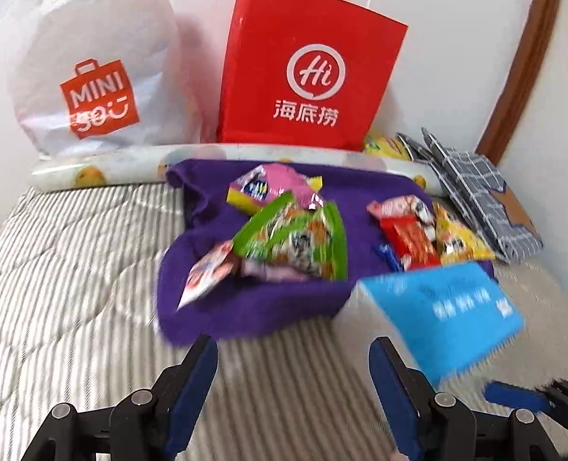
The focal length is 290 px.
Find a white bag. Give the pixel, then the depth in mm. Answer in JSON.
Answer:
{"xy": [93, 62], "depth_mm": 234}

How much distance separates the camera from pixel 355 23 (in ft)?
1.05

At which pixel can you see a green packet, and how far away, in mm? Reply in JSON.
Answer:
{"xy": [297, 237], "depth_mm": 193}

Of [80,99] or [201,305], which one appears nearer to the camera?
[201,305]

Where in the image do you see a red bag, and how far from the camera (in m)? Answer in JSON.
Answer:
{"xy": [311, 66], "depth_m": 0.358}

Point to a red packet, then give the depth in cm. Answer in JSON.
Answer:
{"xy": [411, 240], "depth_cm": 27.2}

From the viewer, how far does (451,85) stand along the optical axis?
20.99 inches

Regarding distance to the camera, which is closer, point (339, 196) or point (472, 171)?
point (339, 196)

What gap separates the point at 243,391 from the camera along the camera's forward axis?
6.51 inches

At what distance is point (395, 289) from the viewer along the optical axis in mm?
184

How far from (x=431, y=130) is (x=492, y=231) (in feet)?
1.09

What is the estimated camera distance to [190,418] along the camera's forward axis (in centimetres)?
7.3

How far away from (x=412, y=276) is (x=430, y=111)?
543 millimetres

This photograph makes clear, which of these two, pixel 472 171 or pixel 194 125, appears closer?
pixel 194 125

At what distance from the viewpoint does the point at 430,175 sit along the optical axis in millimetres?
480

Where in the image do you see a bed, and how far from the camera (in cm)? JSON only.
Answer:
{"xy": [65, 284], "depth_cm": 19.7}

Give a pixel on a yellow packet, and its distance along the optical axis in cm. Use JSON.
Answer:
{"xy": [461, 237], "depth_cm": 27.3}

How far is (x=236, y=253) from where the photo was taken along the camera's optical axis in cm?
21.3

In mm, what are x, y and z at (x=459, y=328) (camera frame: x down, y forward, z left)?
(64, 165, -120)

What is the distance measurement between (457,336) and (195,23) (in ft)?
1.66

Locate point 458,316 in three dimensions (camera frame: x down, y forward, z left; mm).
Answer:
(57, 173, -123)

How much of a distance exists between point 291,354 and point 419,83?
59.4 centimetres

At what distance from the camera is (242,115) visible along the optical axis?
0.39m
